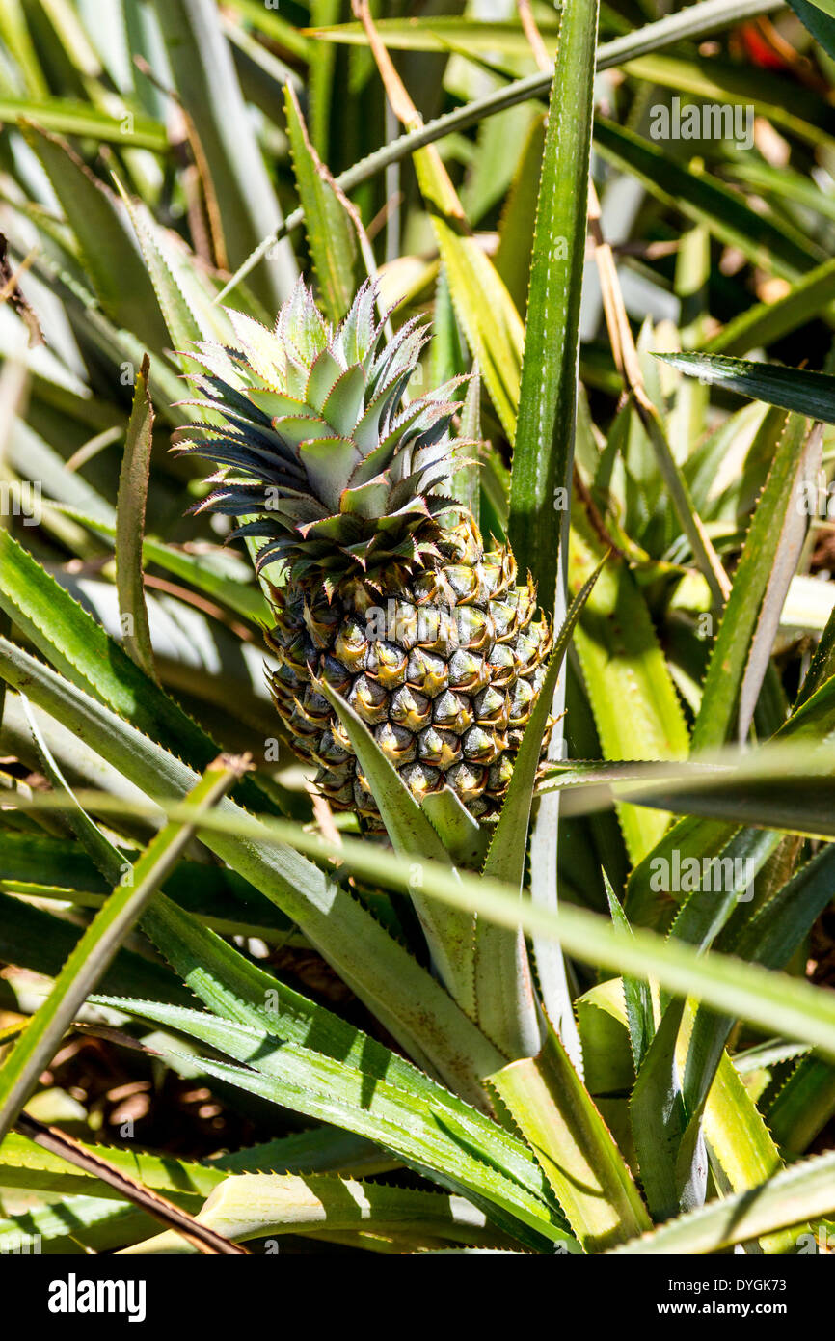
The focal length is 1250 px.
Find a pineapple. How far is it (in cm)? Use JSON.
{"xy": [370, 556], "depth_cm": 58.9}
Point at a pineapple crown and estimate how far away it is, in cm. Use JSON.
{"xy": [325, 442], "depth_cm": 56.6}
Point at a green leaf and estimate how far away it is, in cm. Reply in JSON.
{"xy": [505, 862], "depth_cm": 57.7}
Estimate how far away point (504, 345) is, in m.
0.815
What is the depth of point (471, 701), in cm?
60.8
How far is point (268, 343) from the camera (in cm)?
61.6
